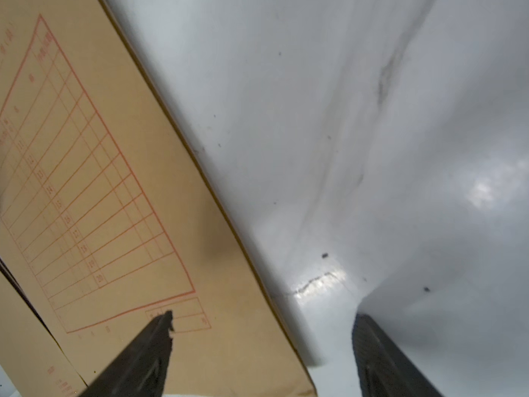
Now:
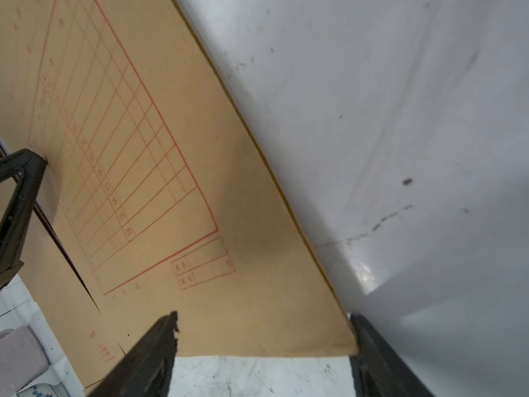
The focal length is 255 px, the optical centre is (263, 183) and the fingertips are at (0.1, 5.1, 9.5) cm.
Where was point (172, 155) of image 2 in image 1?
[150, 221]
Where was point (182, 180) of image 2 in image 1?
[160, 243]
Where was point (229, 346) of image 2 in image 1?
[204, 388]
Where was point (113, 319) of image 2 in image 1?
[77, 356]
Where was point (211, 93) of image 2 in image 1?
[190, 180]
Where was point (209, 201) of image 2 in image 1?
[186, 265]
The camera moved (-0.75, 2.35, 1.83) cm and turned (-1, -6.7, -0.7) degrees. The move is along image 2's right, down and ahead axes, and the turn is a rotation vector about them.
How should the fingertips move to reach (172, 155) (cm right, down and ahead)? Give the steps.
In image 1: (150, 221)
Lens distortion: small, but non-square pixels can throw off triangulation
Estimated depth ≈ 11.6 cm
Right of the camera = (x − centre x) × depth / focal length = (172 − 263) × 11.6 / 255 = -4.1 cm
Down from the camera = (y − centre y) × depth / focal length = (155 − 183) × 11.6 / 255 = -1.3 cm
Offset = (right, down, depth) − fingertips = (-4.1, -1.3, 11.6) − (0.1, 5.1, 9.5) = (-4.2, -6.4, 2.1) cm
Between the fingers? no
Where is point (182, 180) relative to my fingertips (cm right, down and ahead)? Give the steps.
In image 1: (160, 243)
Lens distortion: small, but non-square pixels can throw off triangulation
Estimated depth ≈ 11.7 cm
Right of the camera = (x − centre x) × depth / focal length = (182 − 263) × 11.7 / 255 = -3.7 cm
Down from the camera = (y − centre y) × depth / focal length = (180 − 183) × 11.7 / 255 = -0.1 cm
Offset = (right, down, depth) − fingertips = (-3.7, -0.1, 11.7) − (0.1, 5.1, 9.5) = (-3.8, -5.2, 2.2) cm
Between the fingers? no
